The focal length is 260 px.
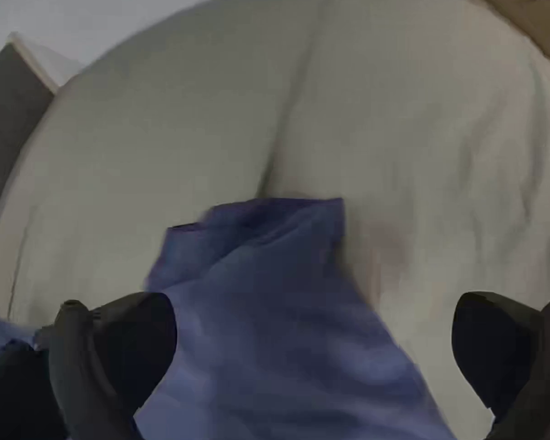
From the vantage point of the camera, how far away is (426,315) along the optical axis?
138 mm

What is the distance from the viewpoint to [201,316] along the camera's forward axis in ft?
0.58

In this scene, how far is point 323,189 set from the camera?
190 mm

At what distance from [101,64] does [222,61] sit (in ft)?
1.68

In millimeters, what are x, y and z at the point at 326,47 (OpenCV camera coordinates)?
(57, -205, 256)

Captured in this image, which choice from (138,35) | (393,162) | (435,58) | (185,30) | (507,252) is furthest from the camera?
(138,35)

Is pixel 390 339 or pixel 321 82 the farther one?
pixel 321 82

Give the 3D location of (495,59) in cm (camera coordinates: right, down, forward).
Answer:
(25.3, -17.7, 18.0)

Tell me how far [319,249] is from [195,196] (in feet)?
0.39

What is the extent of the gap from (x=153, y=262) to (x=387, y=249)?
18.9cm

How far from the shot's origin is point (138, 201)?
0.25 meters

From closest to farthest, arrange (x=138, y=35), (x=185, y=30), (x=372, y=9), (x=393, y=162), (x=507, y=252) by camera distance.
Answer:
(x=507, y=252) → (x=393, y=162) → (x=372, y=9) → (x=185, y=30) → (x=138, y=35)

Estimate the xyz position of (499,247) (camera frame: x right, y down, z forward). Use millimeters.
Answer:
(152, 27, 132)

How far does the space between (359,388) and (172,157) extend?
0.853 feet

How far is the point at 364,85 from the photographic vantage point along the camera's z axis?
0.22 m

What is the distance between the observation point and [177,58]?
35.7 centimetres

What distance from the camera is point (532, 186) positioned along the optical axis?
0.13m

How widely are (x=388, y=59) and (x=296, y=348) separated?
284mm

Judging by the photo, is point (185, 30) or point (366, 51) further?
point (185, 30)

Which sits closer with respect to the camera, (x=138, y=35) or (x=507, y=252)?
(x=507, y=252)

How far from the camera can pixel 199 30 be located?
1.270 ft

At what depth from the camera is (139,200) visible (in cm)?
24.8

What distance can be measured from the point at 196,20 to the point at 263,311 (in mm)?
557
